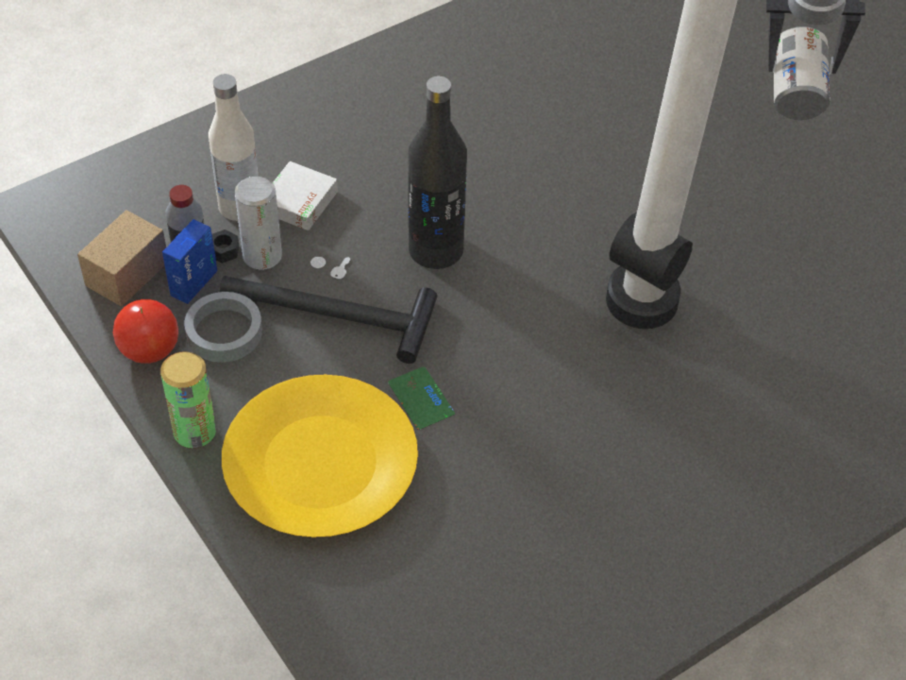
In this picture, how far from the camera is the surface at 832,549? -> From where the picture was taken, the surface at 832,549 is about 6.2 feet away.
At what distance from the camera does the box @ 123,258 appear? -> By my estimate, the box @ 123,258 is 6.8 feet from the camera.
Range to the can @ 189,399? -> Seen from the camera, the can @ 189,399 lies at a depth of 6.2 feet.
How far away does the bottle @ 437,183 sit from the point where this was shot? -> From the lens, the bottle @ 437,183 is about 6.7 feet away.
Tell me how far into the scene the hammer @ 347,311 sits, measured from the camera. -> The depth of the hammer @ 347,311 is 6.8 feet.
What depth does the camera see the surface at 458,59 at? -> The camera is separated from the surface at 458,59 by 8.0 feet.
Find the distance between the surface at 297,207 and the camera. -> The camera's distance to the surface at 297,207 comes out to 7.2 feet.
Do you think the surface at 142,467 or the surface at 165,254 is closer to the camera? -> Looking at the surface at 142,467 and the surface at 165,254, the camera sits closer to the surface at 165,254.
